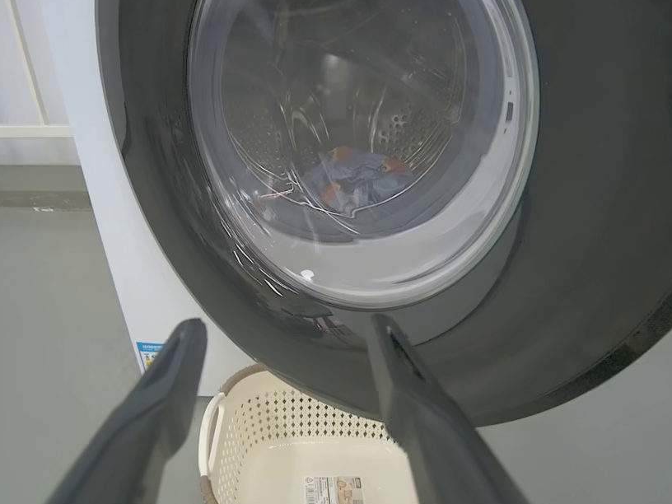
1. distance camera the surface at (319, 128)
0.424 m
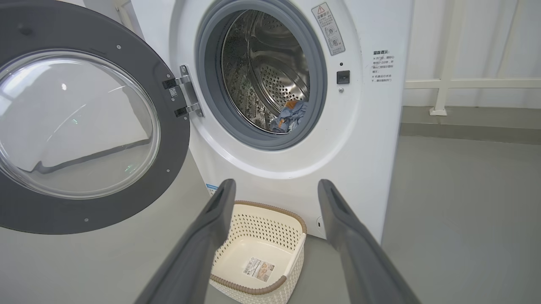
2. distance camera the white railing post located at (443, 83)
0.769 m
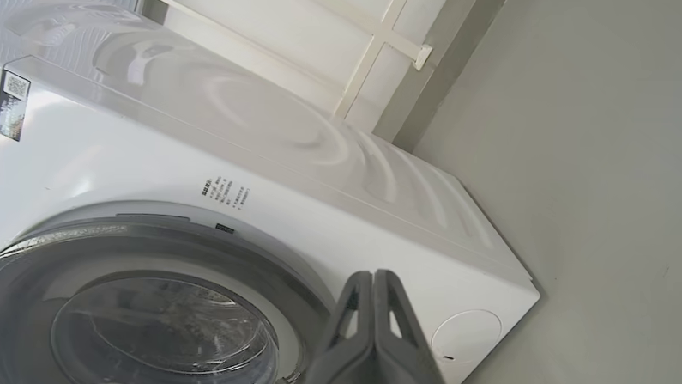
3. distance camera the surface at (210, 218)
0.438 m
